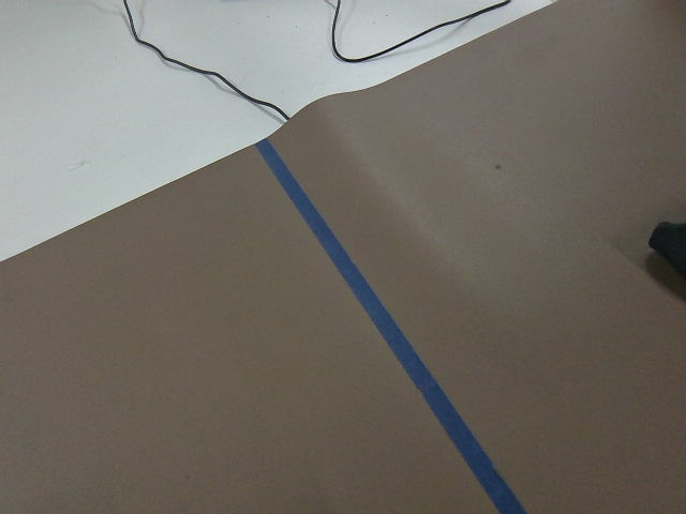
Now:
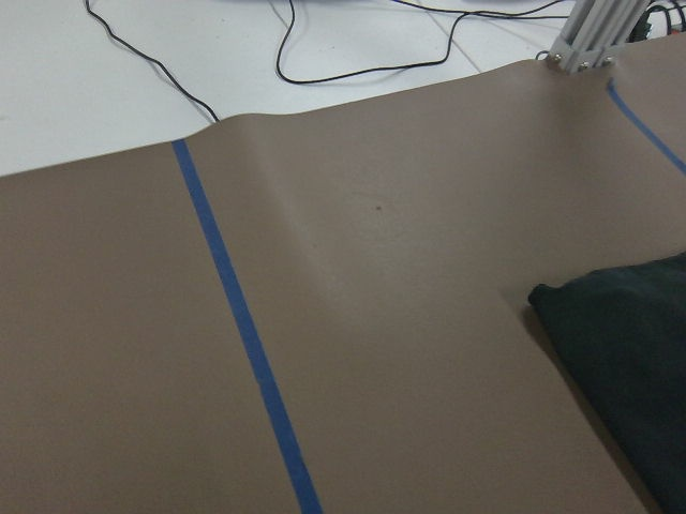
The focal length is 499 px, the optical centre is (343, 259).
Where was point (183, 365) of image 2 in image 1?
[329, 382]
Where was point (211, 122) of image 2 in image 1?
[282, 121]
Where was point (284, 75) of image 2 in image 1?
[343, 56]
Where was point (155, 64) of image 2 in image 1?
[213, 76]
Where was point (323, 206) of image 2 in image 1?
[435, 177]
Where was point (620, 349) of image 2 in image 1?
out of view
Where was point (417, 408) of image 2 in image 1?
[614, 388]
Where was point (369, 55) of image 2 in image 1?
[427, 13]
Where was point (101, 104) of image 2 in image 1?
[169, 128]
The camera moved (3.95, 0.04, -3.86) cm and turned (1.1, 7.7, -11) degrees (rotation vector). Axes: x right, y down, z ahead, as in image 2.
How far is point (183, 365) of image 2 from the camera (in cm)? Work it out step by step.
Same point in image 1: (329, 382)
Lens distortion: small
Without the rotation = (329, 382) rotated by (-1.1, -7.7, 11) degrees = (237, 383)
Disparity in x = 237 - 183 = 54 px
Pixels from centre = 237 - 343 = -106 px
Depth = (focal length · move right - pixels from centre · move ahead) / disparity = (499 · 3.95 - (-106) · (-3.86)) / 54 = (1971.05 - 409.16) / 54 = 1561.89 / 54 = 28.9 cm
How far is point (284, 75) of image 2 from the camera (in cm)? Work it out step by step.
Same point in image 1: (343, 56)
Lens distortion: small
Without the rotation = (343, 56) rotated by (-1.1, -7.7, 11) degrees = (314, 64)
Disparity in x = 314 - 284 = 30 px
Pixels from centre = 314 - 343 = -29 px
Depth = (focal length · move right - pixels from centre · move ahead) / disparity = (499 · 3.95 - (-29) · (-3.86)) / 30 = (1971.05 - 111.94) / 30 = 1859.11 / 30 = 62.0 cm
